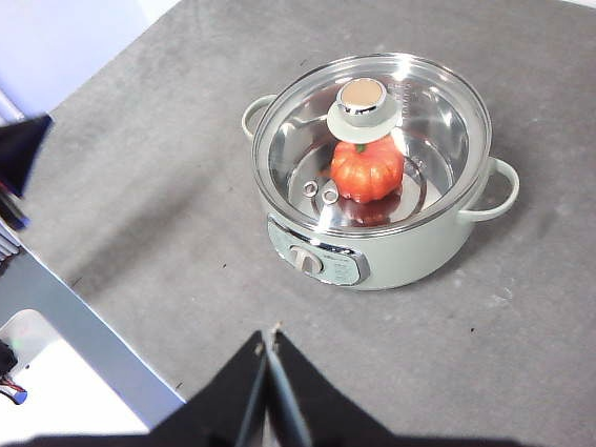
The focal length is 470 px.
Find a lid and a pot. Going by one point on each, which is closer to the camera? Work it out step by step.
Lid: pixel (412, 125), depth ~ 54.0 cm
Pot: pixel (379, 244), depth ~ 43.8 cm
Compare the depths: 43.8 < 54.0
Closer: pot
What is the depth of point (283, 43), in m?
0.796
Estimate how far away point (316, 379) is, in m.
0.101
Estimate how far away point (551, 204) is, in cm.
55.3
